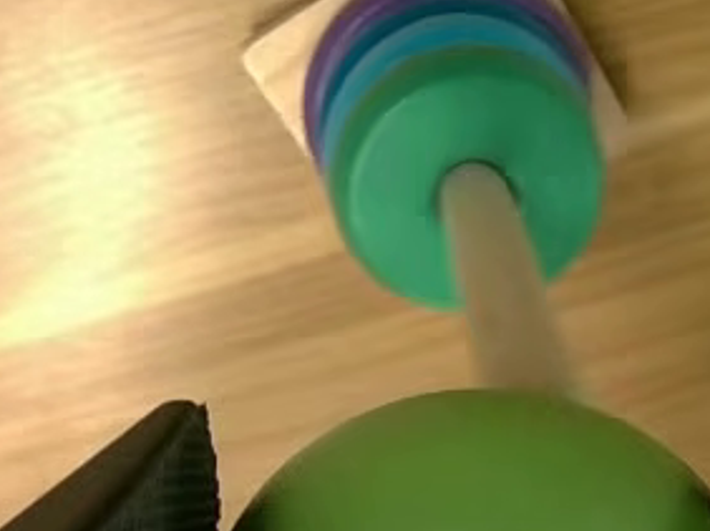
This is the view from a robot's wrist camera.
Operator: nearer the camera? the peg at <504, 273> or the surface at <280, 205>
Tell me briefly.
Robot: That would be the peg at <504, 273>.
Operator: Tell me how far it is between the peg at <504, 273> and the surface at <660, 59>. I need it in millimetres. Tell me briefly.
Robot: Just about 157 mm.
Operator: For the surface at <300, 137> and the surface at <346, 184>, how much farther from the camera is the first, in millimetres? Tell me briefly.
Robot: The surface at <300, 137> sits 74 mm further back.
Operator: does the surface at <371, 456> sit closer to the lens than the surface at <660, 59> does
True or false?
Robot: true
